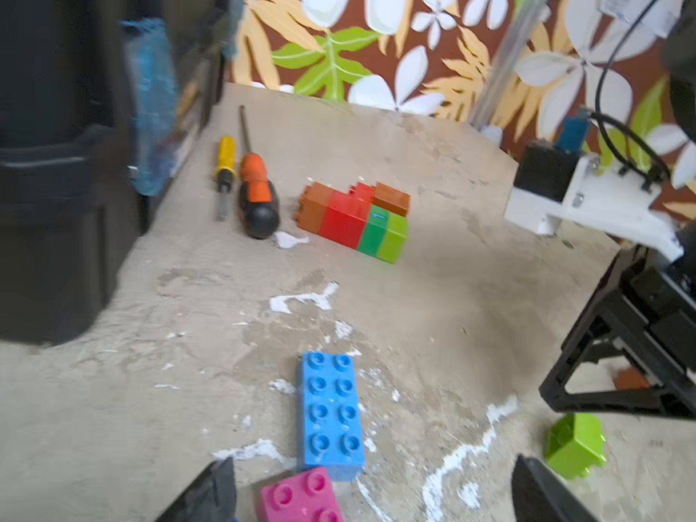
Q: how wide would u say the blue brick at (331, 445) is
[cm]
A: About 3.1 centimetres across.
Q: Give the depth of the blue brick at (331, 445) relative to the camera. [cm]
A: Its depth is about 19.5 centimetres.
